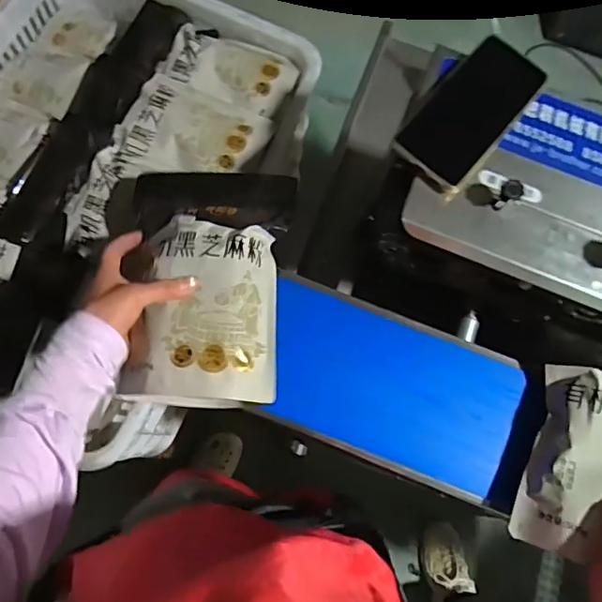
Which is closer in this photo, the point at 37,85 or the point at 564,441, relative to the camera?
the point at 564,441

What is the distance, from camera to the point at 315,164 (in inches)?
32.59

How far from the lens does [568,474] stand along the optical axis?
473 millimetres

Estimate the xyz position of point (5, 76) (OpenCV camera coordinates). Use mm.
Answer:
(-404, -307, 717)

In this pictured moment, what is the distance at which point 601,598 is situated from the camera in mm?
422

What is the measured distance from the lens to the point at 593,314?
52.2cm

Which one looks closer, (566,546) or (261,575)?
(261,575)

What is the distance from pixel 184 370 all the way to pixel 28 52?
574mm

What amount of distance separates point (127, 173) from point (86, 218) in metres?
0.070

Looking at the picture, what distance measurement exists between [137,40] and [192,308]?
44.9 cm

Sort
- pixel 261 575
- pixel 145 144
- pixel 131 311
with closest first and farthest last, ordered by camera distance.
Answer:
pixel 261 575, pixel 131 311, pixel 145 144

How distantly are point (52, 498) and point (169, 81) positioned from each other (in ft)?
1.701

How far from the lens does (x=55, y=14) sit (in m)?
0.766

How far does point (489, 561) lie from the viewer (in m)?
1.383

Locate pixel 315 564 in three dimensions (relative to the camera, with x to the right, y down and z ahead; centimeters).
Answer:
(0.8, 15.2, 30.1)

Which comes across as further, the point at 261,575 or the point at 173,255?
the point at 173,255

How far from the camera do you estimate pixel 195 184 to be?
55.3 cm

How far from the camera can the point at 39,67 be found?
2.361 feet

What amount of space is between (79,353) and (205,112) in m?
0.370

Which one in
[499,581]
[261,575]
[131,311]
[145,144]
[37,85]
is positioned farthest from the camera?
[499,581]

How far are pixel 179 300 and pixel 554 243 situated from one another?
341 millimetres

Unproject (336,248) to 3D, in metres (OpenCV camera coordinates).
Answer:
(0.047, -0.069, 0.694)

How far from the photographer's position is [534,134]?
1.608 ft
